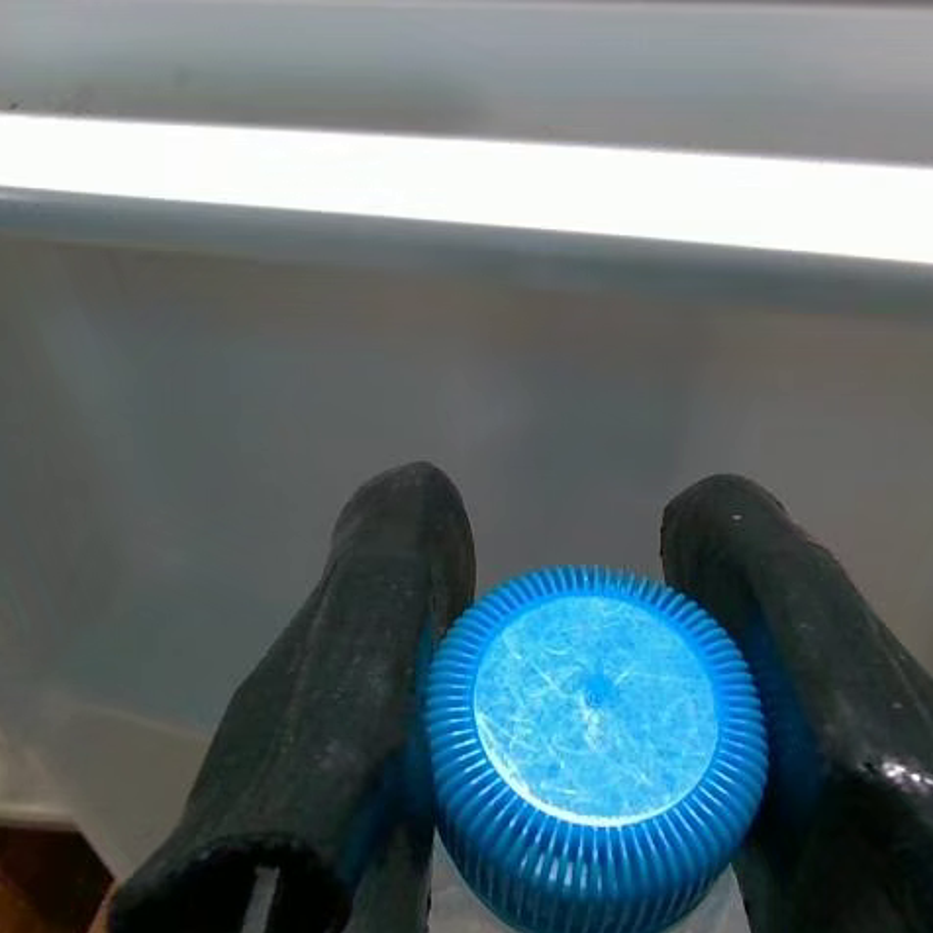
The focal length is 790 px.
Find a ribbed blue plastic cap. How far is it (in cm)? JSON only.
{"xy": [594, 716], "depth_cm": 6.8}
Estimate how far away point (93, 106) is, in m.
0.226
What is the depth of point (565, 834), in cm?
6.2
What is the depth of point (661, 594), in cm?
7.6
